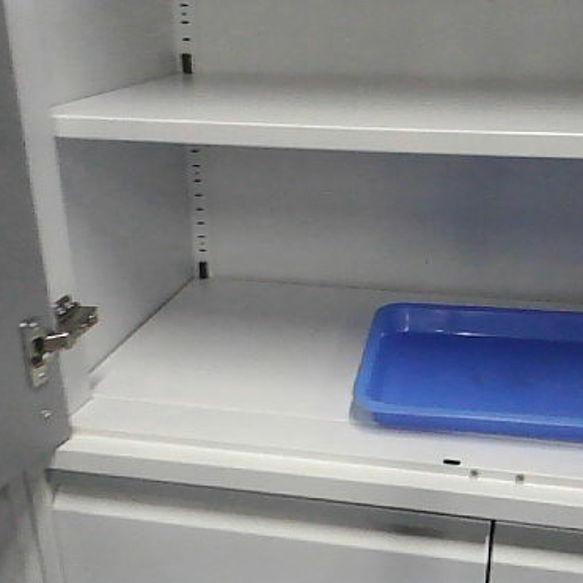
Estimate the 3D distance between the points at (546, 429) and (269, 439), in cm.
26.2
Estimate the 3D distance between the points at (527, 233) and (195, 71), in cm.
48.4
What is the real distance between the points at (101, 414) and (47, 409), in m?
0.07
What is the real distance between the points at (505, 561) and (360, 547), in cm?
13.5
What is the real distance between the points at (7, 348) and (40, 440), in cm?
9.7
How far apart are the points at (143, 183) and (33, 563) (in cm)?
45.1
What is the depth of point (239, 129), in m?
0.67
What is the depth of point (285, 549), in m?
0.75
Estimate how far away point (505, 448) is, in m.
0.71
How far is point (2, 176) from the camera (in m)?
0.61
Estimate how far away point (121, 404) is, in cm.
78.8
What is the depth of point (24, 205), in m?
0.64
